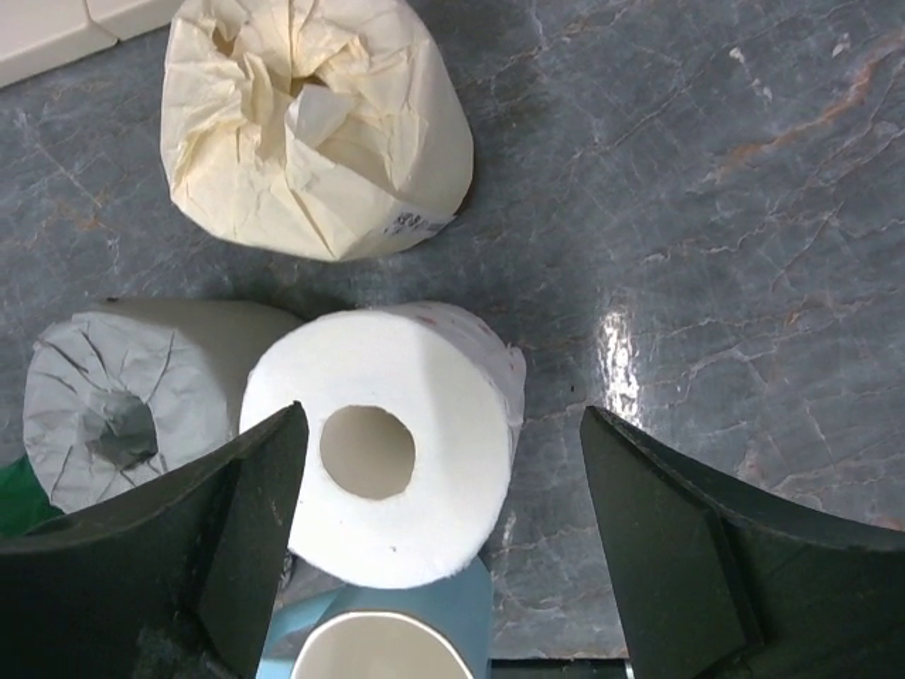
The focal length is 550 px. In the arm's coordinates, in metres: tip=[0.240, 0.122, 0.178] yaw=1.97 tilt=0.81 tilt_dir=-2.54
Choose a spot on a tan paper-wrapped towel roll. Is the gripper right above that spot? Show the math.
Tan paper-wrapped towel roll: at (316, 137)
Going straight down, the gripper lands at: (474, 386)
Error right in the image: about -0.052 m
Error up in the image: about 0.086 m
Image right, in the arm's axes = (cos(yaw), sin(yaw)) = (cos(1.97), sin(1.97)) = (-0.389, 0.921)
Image up, in the arm's axes = (-sin(yaw), cos(yaw)) = (-0.921, -0.389)
Move = error right * image right + error up * image up = -0.052 * (-0.389, 0.921) + 0.086 * (-0.921, -0.389) = (-0.059, -0.081) m
New position = tip + move = (0.240, 0.122) + (-0.059, -0.081) = (0.181, 0.041) m
Distance to move = sqrt((-0.059)^2 + (-0.081)^2) = 0.100 m
Lined up (within 0.02 m)? 0.100 >= 0.02, so no
